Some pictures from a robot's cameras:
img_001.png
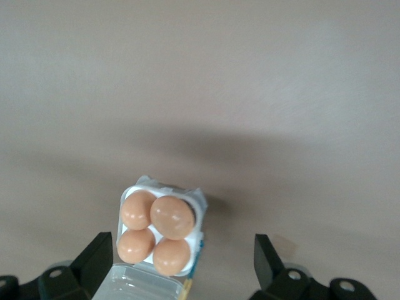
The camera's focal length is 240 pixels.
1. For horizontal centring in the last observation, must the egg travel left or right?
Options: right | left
right
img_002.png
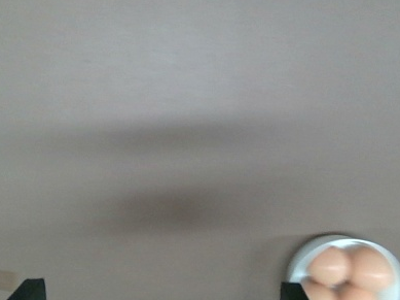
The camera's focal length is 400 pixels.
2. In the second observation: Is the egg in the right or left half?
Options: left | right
right
